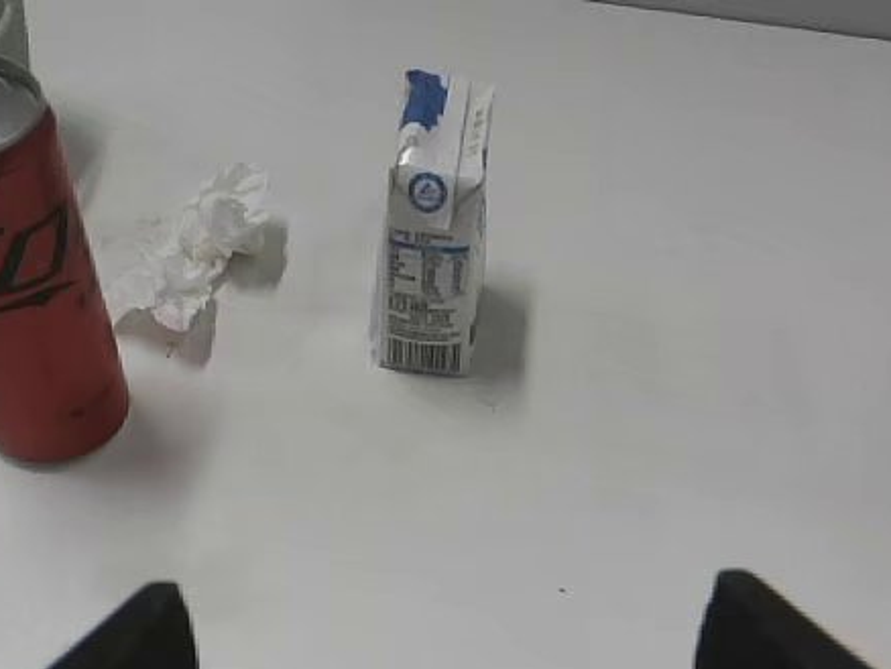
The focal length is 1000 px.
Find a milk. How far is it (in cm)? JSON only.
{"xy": [436, 226], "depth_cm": 35.9}
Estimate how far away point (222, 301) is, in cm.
43.9
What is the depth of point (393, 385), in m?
0.417
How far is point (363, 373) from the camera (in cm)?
42.0
